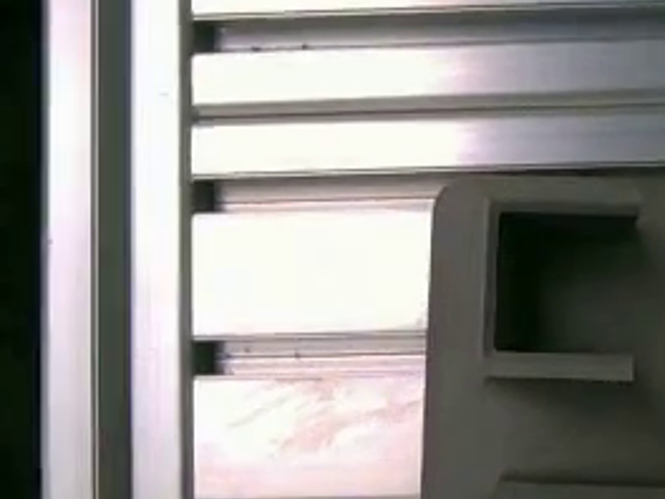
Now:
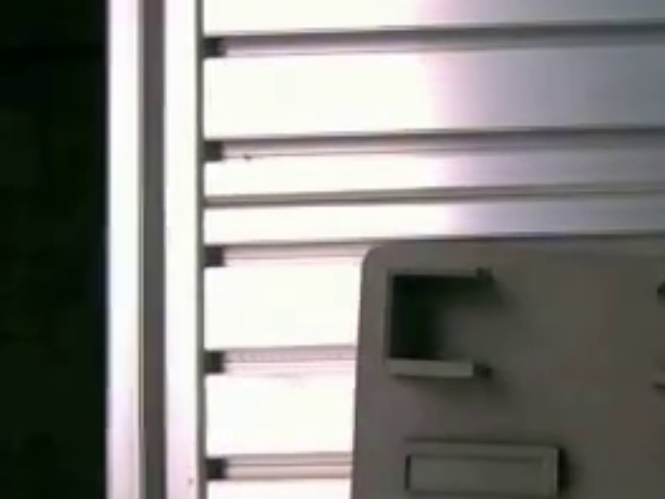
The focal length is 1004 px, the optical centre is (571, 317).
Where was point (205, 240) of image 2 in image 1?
[192, 172]
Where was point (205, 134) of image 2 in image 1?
[193, 14]
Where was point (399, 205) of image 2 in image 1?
[489, 119]
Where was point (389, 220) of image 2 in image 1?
[474, 143]
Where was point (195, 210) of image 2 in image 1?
[177, 129]
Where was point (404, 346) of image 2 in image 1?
[510, 332]
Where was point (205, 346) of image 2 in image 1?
[192, 332]
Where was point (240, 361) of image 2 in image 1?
[245, 356]
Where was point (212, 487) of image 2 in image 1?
out of view
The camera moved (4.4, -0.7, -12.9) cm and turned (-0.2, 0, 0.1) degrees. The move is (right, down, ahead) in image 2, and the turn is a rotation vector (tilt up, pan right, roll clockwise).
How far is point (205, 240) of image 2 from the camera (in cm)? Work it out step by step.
In image 1: (192, 172)
Lens distortion: small
Corrected for the turn = (192, 172) rotated by (0.2, 0, -0.1) degrees = (192, 169)
Disparity in y = 169 − 240 = -71 px
Pixels from centre = 169 − 317 = -148 px
Depth = (focal length × move down − pixels from centre × move ahead) / disparity = (1004 × (-0.7) − (-148) × (-12.9)) / (-71) = (-702.8 − 1909.2) / (-71) = -2612 / (-71) = 36.8 cm
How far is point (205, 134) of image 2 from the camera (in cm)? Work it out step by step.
In image 1: (193, 14)
Lens distortion: small
Corrected for the turn = (193, 14) rotated by (0.2, 0, -0.1) degrees = (192, 11)
Disparity in y = 11 − 134 = -123 px
Pixels from centre = 11 − 317 = -306 px
Depth = (focal length × move down − pixels from centre × move ahead) / disparity = (1004 × (-0.7) − (-306) × (-12.9)) / (-123) = (-702.8 − 3947.4) / (-123) = -4650.2 / (-123) = 37.8 cm
